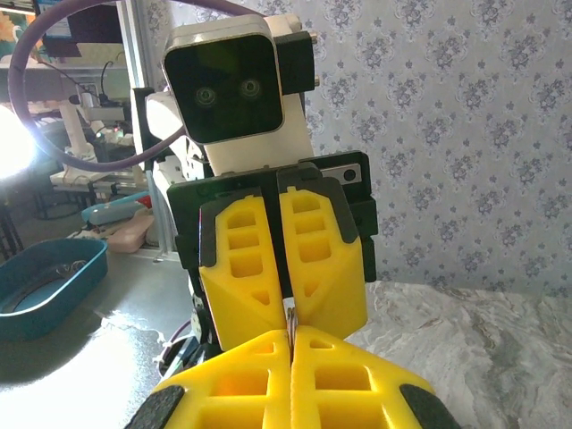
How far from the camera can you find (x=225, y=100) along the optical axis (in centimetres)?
14.6

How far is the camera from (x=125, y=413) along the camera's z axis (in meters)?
0.44

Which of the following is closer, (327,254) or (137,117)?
(327,254)

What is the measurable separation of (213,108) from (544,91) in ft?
2.11

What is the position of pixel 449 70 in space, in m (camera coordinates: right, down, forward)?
(0.273, -0.244, 0.584)

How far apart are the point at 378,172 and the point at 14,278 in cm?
73.5

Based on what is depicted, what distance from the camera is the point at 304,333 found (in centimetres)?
8.6

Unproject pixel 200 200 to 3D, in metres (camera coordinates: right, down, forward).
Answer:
(-0.040, -0.007, 0.161)

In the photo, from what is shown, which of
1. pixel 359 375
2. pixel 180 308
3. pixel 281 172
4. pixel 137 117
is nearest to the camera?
pixel 359 375

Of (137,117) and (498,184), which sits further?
(498,184)

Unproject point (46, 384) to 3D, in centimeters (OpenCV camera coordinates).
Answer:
(-33.4, 23.5, 47.9)

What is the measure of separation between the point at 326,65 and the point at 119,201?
26.42 inches

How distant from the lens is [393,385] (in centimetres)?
6.3

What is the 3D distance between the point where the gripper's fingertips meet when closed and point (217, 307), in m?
0.03

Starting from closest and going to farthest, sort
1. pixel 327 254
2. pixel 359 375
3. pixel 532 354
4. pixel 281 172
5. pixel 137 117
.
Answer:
pixel 359 375 < pixel 327 254 < pixel 281 172 < pixel 137 117 < pixel 532 354

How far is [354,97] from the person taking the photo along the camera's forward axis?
2.062 ft

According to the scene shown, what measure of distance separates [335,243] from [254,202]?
0.04 meters

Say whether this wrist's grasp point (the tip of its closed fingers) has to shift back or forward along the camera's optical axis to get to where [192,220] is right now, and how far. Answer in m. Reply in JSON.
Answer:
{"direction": "forward", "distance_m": 0.070}

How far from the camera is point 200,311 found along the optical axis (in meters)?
0.43

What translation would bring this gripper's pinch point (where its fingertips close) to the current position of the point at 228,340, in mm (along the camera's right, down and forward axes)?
(-20, 6, 21)

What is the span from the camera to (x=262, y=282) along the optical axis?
11.0 centimetres

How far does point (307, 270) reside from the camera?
0.11 meters

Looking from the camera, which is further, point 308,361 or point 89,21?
point 89,21

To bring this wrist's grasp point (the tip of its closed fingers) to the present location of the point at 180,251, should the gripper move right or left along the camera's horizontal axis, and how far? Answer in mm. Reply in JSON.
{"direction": "left", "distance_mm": 53}

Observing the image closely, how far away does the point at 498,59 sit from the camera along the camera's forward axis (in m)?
0.57

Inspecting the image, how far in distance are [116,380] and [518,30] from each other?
0.80 metres

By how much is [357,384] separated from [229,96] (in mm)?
118
